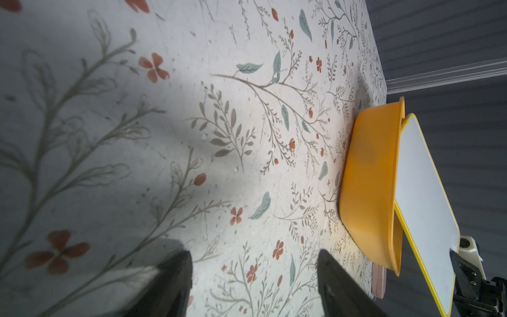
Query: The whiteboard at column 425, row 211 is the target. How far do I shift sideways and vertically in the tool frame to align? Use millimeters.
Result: Right by 298 mm, down by 128 mm
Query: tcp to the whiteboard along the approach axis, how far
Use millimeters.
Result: ~172 mm
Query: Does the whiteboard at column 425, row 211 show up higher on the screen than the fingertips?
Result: Yes
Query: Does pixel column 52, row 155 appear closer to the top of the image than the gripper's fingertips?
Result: Yes
